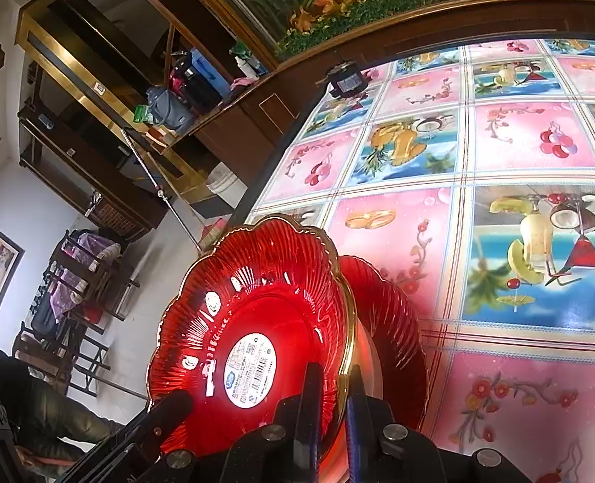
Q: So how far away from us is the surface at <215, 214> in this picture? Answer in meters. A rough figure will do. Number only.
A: 2.39
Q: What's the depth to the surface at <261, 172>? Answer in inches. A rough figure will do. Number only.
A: 20
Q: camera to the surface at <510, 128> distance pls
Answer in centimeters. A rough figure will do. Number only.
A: 25
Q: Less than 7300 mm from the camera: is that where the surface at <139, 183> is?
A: yes
